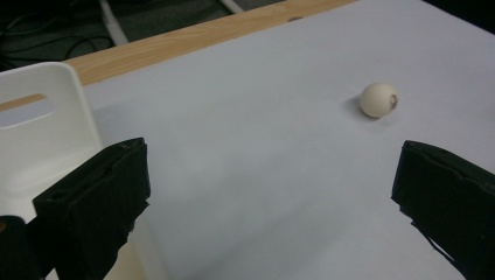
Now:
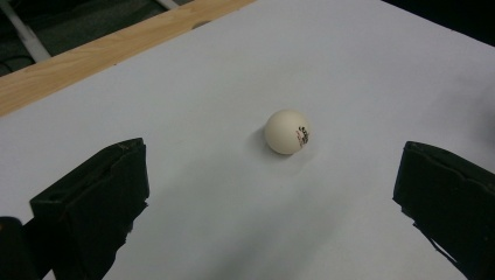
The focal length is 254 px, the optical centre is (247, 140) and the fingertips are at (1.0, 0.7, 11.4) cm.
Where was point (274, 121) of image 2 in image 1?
[370, 90]
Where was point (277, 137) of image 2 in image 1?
[371, 101]
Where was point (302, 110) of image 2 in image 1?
[392, 85]
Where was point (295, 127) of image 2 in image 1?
[389, 94]
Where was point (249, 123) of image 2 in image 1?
[342, 93]
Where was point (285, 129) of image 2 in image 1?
[380, 95]
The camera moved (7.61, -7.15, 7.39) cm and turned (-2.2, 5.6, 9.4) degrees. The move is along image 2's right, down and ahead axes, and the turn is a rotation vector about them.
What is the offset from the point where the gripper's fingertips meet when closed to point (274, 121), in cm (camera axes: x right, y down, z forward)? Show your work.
In image 1: (370, 90)
Lens distortion: small
Corrected for the turn = (370, 90) rotated by (2.2, -5.6, -9.4) degrees = (332, 65)
Shift in x = 332 - 274 = 58 px
Pixels from centre = 332 - 247 = 85 px
Depth = (focal length · move right - pixels from centre · move ahead) / shift = (254 · 7.61 - 85 · 7.39) / 58 = (1932.94 - 628.15) / 58 = 1304.79 / 58 = 22.5 cm
Right of the camera = (x - centre x) · depth / focal length = (274 - 247) · 22.5 / 254 = 2.4 cm
Down from the camera = (y - centre y) · depth / focal length = (121 - 140) · 22.5 / 254 = -1.7 cm
Offset = (right, down, depth) - fingertips = (2.4, -1.7, 22.5) - (1.0, 0.7, 11.4) = (1.4, -2.4, 11.1) cm
Between the fingers? no
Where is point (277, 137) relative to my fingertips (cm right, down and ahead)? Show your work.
In image 1: (371, 101)
Lens distortion: small
Corrected for the turn = (371, 101) rotated by (2.2, -5.6, -9.4) degrees = (334, 76)
Shift in y = 76 - 137 = -61 px
Pixels from centre = 76 - 140 = -64 px
Depth = (focal length · move down - pixels from centre · move ahead) / shift = (254 · (-7.15) - (-64) · 7.39) / (-61) = (-1816.1 - (-472.96)) / (-61) = -1343.14 / (-61) = 22.0 cm
Right of the camera = (x - centre x) · depth / focal length = (277 - 247) · 22.0 / 254 = 2.6 cm
Down from the camera = (y - centre y) · depth / focal length = (137 - 140) · 22.0 / 254 = -0.3 cm
Offset = (right, down, depth) - fingertips = (2.6, -0.3, 22.0) - (1.0, 0.7, 11.4) = (1.6, -1.0, 10.6) cm
Between the fingers? no
